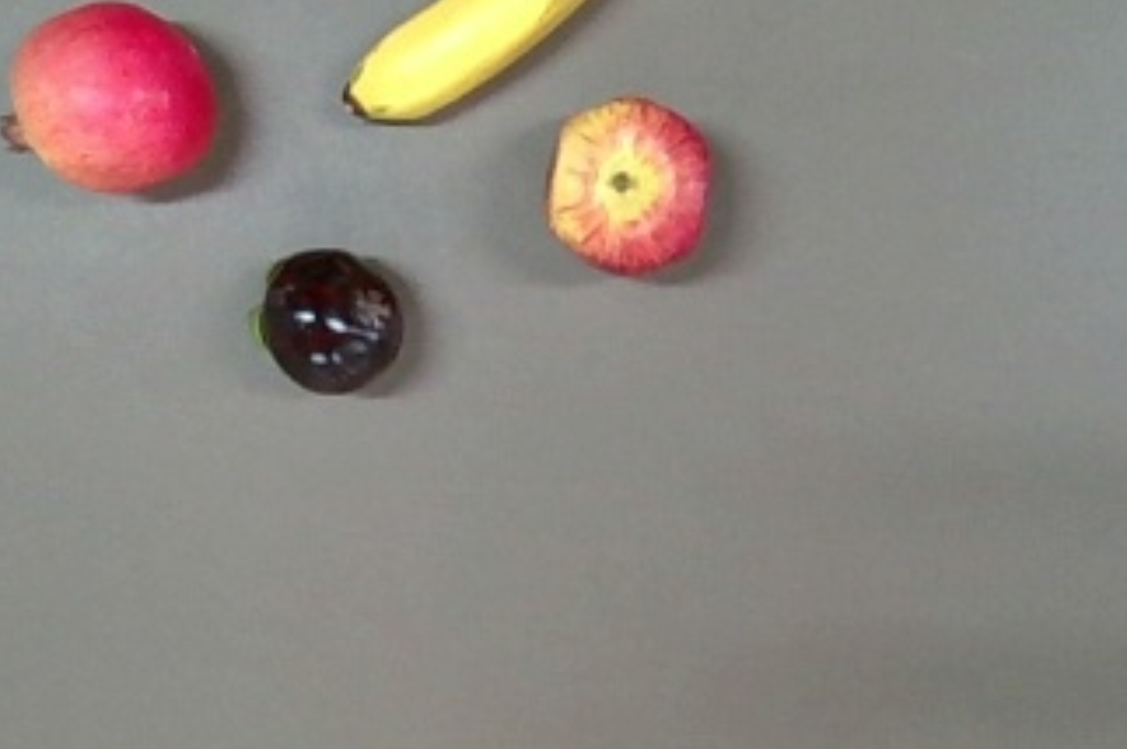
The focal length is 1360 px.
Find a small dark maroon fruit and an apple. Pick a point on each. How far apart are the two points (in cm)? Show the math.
Small dark maroon fruit: pixel (330, 320), depth ≈ 56.1 cm
Apple: pixel (631, 169), depth ≈ 52.9 cm
Difference across the image ≈ 13.4 cm
Depth difference = 56.1 - 52.9 = 3.2 cm
Total distance = √(difference across the image² + depth difference²) = √(13.4² + 3.2²) = 13.8 cm
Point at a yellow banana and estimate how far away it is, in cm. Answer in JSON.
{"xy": [477, 29], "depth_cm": 54.8}
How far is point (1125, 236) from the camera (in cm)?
58.6
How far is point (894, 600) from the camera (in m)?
0.62
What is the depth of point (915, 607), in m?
0.62
